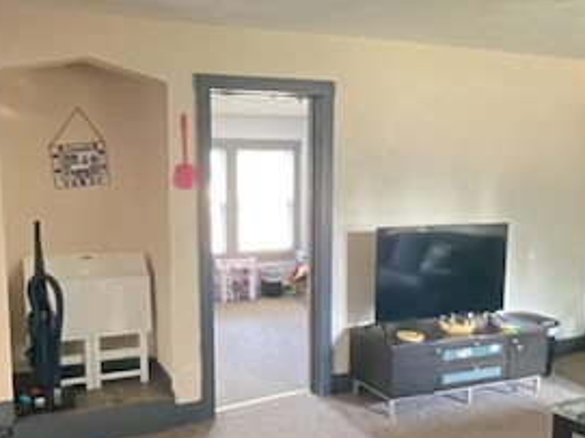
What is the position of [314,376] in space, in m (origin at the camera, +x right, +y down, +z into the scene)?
(0.13, 1.09, 4.11)

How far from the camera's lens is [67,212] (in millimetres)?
4099

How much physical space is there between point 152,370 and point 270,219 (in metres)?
4.38

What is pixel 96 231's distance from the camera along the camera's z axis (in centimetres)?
421

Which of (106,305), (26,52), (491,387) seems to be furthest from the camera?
(491,387)

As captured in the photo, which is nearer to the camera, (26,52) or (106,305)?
(26,52)

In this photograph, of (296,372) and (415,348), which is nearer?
(415,348)

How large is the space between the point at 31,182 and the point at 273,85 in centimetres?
177

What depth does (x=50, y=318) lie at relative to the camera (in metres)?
3.29

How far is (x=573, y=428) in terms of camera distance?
258 cm

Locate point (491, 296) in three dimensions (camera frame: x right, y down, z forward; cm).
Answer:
(133, 54, 425)

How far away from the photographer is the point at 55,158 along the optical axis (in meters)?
4.03

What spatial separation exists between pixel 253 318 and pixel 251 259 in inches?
50.3

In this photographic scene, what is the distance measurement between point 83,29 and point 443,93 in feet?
8.21

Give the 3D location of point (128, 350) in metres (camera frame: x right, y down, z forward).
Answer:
(-1.07, 0.86, 3.76)

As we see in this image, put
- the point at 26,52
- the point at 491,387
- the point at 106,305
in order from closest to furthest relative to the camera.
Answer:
the point at 26,52, the point at 106,305, the point at 491,387

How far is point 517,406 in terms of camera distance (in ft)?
12.8

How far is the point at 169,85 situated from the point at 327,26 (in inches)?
39.9

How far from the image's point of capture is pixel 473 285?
4179 mm

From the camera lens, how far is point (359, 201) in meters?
4.13

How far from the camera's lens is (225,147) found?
767cm

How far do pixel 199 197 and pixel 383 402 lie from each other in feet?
5.86
